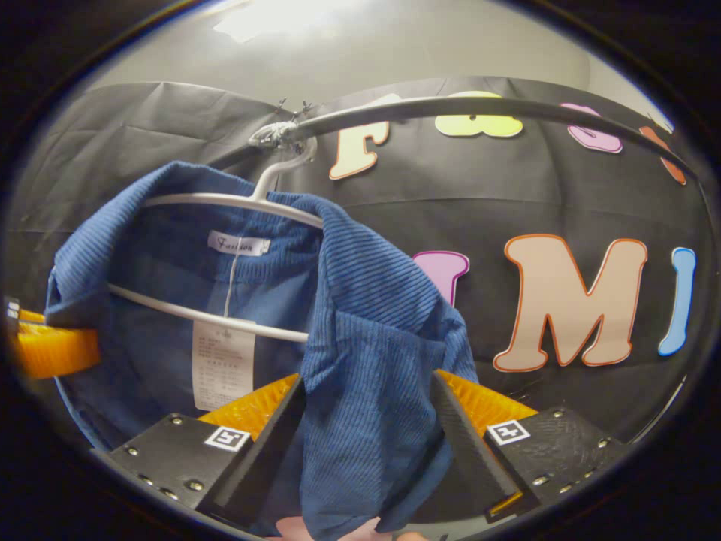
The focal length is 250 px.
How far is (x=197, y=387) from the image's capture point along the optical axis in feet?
0.456

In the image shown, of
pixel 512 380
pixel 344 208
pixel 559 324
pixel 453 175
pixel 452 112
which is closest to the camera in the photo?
pixel 452 112

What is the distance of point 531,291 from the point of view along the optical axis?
359 millimetres

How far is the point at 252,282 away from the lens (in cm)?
15.9

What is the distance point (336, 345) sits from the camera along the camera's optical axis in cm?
13.9

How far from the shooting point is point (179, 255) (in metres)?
0.136

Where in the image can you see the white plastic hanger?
(235,201)

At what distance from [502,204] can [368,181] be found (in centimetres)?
35.4

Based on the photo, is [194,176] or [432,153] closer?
[194,176]

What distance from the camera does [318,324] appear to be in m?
0.141

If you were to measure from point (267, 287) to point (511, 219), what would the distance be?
0.456 meters

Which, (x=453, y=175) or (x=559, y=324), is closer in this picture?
(x=559, y=324)

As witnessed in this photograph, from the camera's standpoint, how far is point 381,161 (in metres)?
0.599

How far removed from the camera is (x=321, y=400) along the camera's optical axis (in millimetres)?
132

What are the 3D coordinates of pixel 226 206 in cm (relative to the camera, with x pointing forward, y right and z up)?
(15.1, -9.9, 5.4)

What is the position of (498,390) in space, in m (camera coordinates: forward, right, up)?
(0.382, 0.290, -0.284)

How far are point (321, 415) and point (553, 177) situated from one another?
23.98 inches
